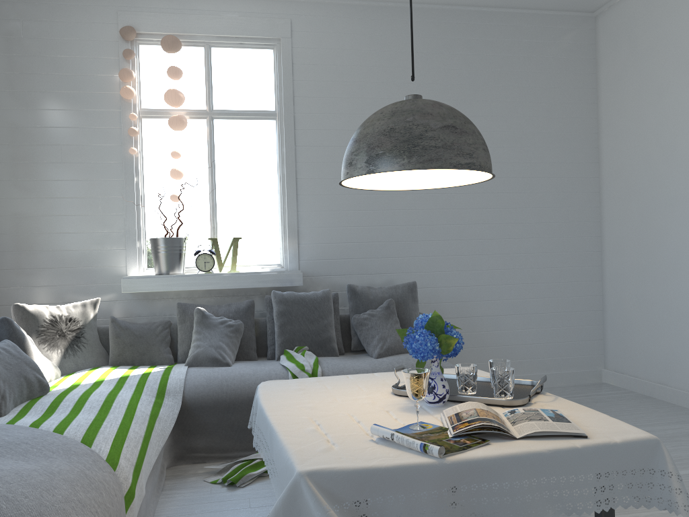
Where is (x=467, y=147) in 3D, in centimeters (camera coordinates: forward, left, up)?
(209, -43, 43)

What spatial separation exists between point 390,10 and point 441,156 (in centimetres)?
406

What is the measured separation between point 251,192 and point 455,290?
2120 millimetres

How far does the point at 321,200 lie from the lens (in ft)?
17.9

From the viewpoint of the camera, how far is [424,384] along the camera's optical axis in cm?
194

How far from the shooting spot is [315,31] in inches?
214

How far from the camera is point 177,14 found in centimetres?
519

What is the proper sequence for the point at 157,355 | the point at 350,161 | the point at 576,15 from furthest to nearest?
the point at 576,15
the point at 157,355
the point at 350,161

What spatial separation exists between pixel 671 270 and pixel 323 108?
3.33m

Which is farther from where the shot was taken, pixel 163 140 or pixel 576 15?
pixel 576 15

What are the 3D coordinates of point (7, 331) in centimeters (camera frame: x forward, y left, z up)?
(356, 201, -37)

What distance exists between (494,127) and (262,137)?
2235mm

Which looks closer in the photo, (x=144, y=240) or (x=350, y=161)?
(x=350, y=161)

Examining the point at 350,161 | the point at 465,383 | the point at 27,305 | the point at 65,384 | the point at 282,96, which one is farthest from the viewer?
the point at 282,96

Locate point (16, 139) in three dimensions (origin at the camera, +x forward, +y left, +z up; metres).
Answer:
(4.96, 2.73, 1.08)

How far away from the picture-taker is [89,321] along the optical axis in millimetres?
4655

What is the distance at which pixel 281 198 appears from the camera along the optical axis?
17.8 ft

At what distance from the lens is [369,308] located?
501 cm

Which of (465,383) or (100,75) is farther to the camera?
(100,75)

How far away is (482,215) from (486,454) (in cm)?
428

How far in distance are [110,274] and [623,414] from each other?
4.38 m

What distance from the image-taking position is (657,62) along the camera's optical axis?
5.12 metres

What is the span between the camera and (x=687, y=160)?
4.82 m
